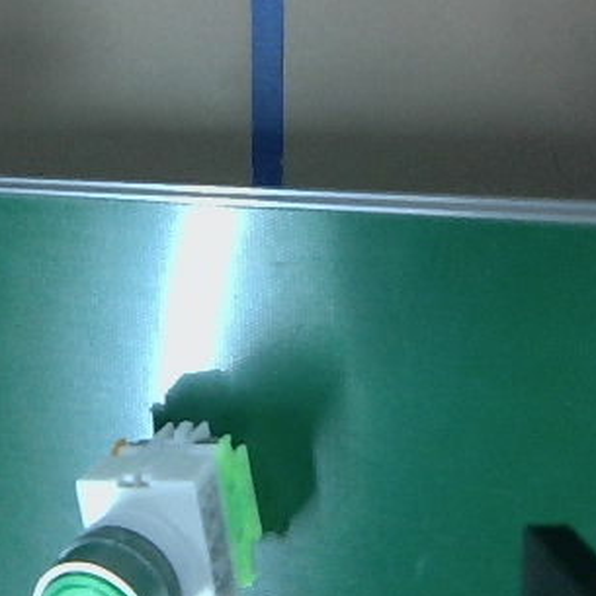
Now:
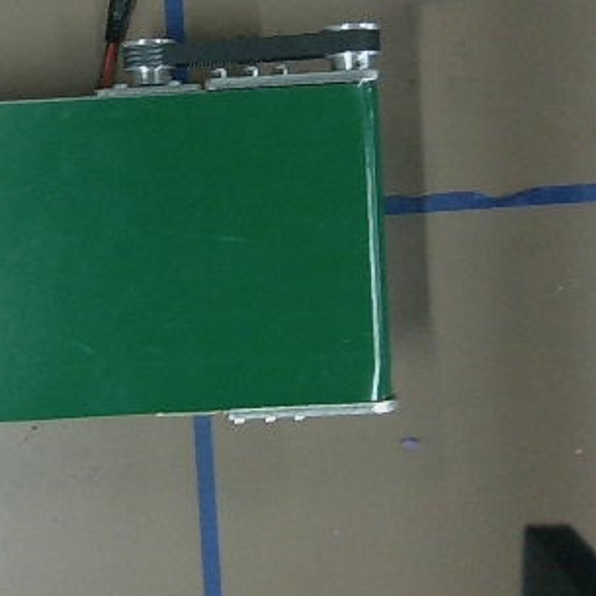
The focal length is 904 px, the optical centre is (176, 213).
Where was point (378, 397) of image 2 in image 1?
out of view
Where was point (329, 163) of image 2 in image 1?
out of view
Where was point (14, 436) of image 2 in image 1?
out of view
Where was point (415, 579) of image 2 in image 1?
out of view
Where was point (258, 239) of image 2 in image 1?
out of view
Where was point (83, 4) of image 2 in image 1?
out of view
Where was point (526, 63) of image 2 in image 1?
out of view
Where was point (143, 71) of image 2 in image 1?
out of view
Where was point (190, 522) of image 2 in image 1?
out of view
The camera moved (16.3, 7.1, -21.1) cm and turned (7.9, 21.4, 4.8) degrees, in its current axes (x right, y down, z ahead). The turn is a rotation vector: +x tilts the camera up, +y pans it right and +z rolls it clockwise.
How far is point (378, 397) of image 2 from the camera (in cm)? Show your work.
Match in image 1: out of view, so can't triangulate
Depth ≈ 42.9 cm
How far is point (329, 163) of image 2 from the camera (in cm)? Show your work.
Match in image 1: out of view, so can't triangulate
Depth ≈ 42.2 cm
